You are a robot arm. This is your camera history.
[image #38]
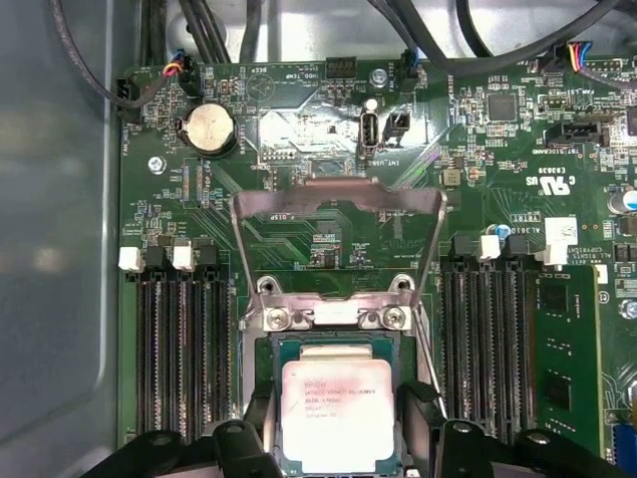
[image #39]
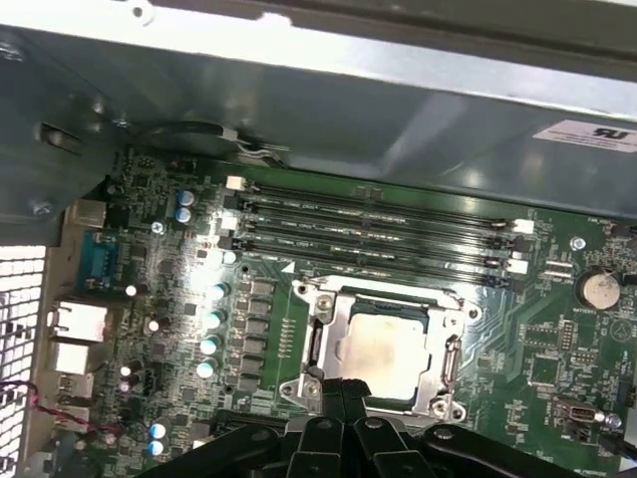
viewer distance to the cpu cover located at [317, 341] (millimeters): 211
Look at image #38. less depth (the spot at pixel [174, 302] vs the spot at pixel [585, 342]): spot at pixel [585, 342]
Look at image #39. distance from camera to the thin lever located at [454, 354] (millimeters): 211
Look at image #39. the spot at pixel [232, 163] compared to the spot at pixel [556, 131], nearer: spot at pixel [556, 131]
